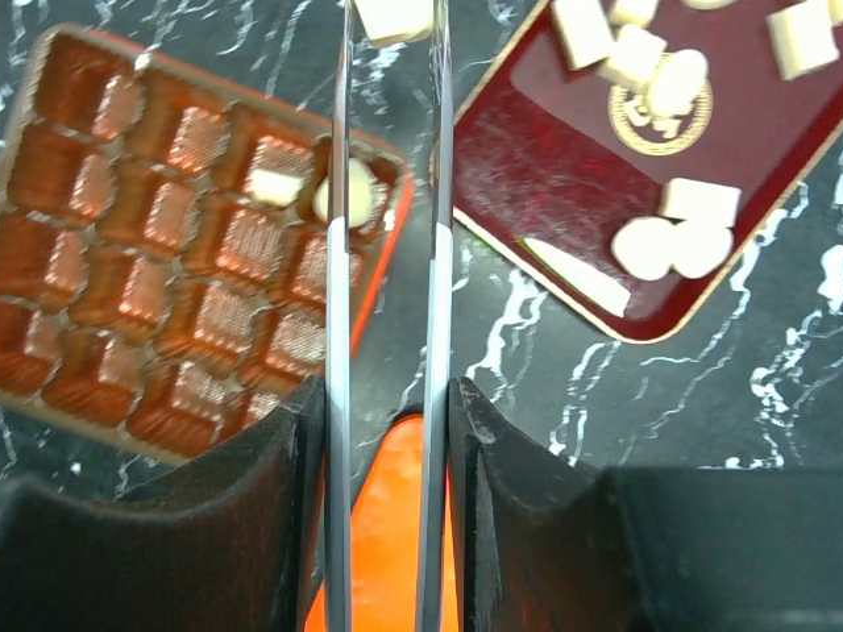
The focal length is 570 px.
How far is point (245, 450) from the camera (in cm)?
9.3
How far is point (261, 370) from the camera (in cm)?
30.8
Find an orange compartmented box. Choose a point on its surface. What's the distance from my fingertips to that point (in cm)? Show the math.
Where the fingertips would meet: pixel (387, 389), depth ≈ 14.9 cm
Orange compartmented box: pixel (138, 315), depth ≈ 31.5 cm
Ahead = object depth - fingertip depth = 31.5 - 14.9 = 16.6 cm
Right of the fingertips ≈ -14.6 cm
Down from the fingertips ≈ -2.1 cm
Distance = sqrt(ahead^2 + right^2 + down^2) = sqrt(16.6^2 + (-14.6)^2 + (-2.1)^2) = 22.2 cm
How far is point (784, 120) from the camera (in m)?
0.32
